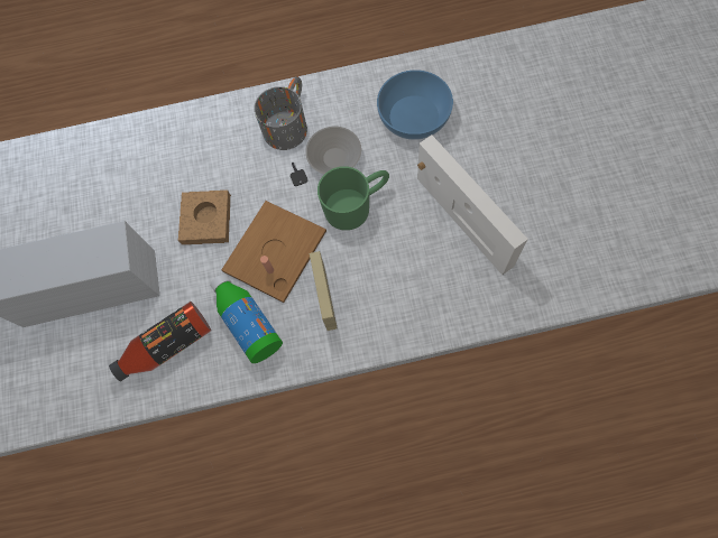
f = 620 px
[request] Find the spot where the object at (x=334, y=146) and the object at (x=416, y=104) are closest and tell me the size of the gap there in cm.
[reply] 4.8
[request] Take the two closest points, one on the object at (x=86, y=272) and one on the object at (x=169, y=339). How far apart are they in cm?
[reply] 5.1
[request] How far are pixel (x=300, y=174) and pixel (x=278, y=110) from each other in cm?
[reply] 13.0
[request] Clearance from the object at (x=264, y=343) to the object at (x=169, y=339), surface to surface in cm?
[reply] 2.4
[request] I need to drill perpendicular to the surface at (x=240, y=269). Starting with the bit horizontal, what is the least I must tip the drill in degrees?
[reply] 90
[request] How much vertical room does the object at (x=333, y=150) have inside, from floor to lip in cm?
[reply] 2.5
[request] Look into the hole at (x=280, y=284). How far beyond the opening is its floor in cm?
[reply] 0.7
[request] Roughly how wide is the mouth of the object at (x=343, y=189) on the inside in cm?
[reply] 7.5
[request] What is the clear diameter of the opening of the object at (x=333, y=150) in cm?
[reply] 8.8
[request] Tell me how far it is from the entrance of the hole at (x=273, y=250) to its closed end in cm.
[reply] 0.4
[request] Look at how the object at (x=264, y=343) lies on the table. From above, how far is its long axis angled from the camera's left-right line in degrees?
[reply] 54
